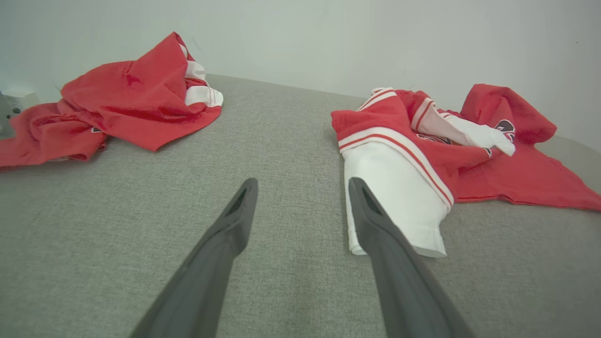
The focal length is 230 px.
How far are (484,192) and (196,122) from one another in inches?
12.77

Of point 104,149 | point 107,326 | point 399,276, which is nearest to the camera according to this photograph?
point 399,276

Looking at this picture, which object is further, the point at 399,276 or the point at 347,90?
the point at 347,90

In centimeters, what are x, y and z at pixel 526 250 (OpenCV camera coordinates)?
(20.6, 8.2, 19.6)

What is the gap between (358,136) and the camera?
229 mm

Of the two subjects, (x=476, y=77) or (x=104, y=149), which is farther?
(x=476, y=77)

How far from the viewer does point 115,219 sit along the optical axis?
17.5 cm

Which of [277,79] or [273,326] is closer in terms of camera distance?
[273,326]

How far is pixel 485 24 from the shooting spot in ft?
1.657

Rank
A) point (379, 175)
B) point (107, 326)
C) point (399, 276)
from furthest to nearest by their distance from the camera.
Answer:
point (379, 175)
point (107, 326)
point (399, 276)

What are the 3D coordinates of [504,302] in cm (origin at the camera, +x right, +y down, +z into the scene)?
(15.5, 10.7, 16.3)

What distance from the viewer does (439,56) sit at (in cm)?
55.1

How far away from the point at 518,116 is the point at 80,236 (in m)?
0.553

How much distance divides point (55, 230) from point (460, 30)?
750 millimetres

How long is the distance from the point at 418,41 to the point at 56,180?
0.673 metres

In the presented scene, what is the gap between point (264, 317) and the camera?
0.144 metres

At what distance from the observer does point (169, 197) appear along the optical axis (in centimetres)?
19.2

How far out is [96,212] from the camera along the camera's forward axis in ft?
0.581

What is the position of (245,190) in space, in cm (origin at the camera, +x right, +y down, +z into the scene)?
(-2.2, 1.2, 9.5)

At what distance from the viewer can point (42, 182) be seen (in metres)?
0.191

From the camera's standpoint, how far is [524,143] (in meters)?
0.352

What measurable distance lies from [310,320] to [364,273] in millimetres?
50

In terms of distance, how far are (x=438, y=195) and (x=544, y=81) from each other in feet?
2.238
